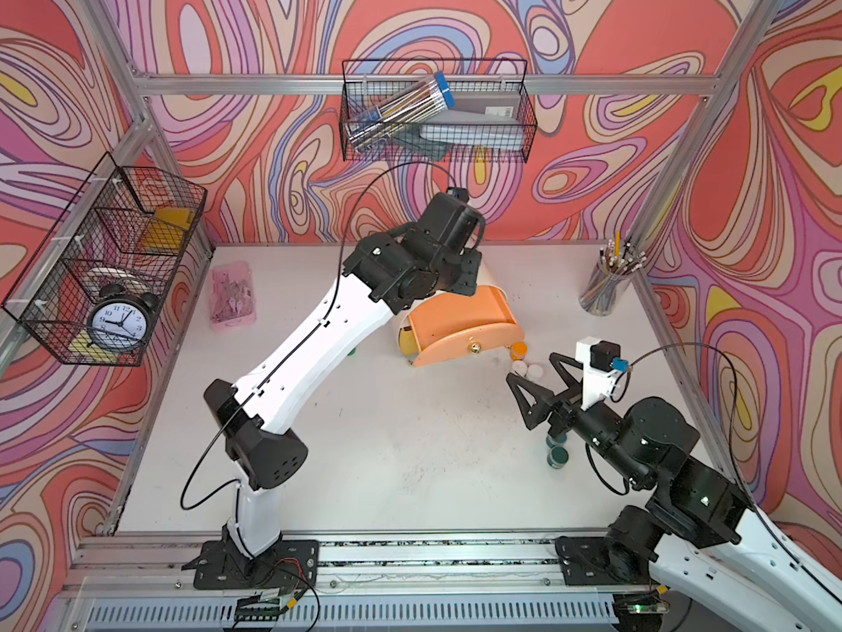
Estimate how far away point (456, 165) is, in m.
1.090
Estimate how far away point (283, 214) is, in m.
1.185
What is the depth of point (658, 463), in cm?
51.8
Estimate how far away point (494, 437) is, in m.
0.894
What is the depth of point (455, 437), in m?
0.896
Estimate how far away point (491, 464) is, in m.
0.858
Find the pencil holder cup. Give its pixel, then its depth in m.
(617, 261), 0.968 m
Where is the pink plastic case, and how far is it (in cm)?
(230, 298), 109.1 cm
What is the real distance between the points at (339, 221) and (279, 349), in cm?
77.0
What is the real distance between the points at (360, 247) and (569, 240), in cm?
93.2
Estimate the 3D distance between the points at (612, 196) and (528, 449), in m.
0.689
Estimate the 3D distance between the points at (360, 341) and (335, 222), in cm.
75.8
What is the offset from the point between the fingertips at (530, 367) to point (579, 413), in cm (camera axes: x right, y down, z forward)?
4.2, 4.6, -8.6
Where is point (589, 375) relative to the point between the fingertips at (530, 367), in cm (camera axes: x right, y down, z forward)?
4.7, -0.9, -10.5
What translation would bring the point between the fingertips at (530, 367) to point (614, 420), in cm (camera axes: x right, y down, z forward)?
8.3, 5.1, -10.1
